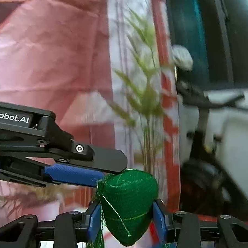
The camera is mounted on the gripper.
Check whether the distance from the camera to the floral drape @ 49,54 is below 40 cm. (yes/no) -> No.
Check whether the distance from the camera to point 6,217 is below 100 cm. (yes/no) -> Yes.
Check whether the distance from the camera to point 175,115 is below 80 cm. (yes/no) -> No.
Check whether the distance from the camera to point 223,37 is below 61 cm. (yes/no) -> No.
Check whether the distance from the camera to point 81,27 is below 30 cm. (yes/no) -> No.
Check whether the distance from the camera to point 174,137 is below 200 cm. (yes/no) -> Yes.
